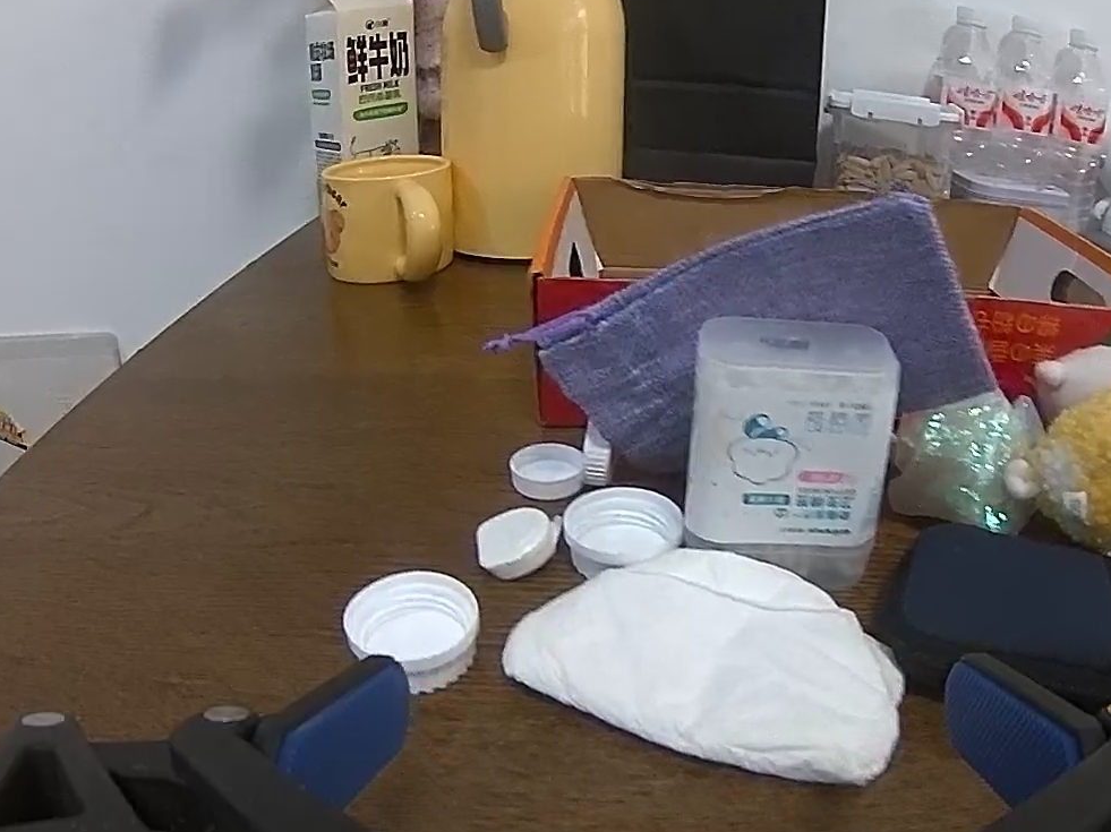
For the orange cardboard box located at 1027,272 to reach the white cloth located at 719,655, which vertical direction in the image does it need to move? down
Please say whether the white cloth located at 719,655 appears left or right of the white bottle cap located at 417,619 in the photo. right
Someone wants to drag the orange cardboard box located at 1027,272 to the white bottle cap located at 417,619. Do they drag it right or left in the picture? left
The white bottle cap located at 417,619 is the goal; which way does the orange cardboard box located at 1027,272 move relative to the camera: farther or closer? closer
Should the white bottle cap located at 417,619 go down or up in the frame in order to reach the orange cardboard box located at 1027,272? up
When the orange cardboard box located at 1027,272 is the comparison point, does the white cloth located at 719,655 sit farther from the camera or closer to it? closer
